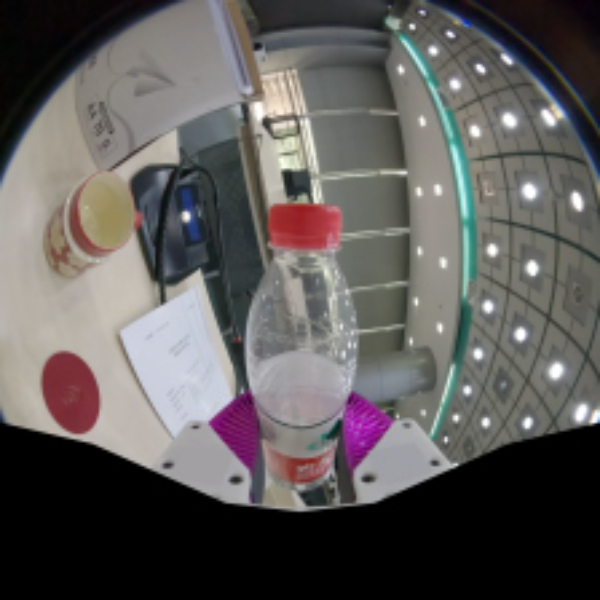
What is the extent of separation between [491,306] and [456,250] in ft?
3.667

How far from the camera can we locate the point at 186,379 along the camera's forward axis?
345mm

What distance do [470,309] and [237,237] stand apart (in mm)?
3403

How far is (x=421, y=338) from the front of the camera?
15.794 feet

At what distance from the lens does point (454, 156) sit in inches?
88.59

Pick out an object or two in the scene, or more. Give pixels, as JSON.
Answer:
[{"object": "clear plastic water bottle", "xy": [301, 336]}, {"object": "red band", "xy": [76, 226]}]

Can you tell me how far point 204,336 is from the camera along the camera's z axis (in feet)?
1.400

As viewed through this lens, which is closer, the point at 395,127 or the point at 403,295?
the point at 395,127

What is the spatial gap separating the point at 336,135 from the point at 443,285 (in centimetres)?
344.4

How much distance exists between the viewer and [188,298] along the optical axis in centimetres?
38.3

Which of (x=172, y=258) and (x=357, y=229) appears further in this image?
(x=357, y=229)

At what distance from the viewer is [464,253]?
8.992 feet

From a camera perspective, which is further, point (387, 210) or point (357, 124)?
point (387, 210)

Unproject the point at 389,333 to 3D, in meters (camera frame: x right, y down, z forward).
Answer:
(2.481, 0.976, 6.216)

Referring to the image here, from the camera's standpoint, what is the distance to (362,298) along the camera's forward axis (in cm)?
570.4

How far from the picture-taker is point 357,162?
3984mm

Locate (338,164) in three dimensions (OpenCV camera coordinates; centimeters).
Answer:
(73.8, -264.9, 404.5)

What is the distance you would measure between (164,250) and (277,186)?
1607mm
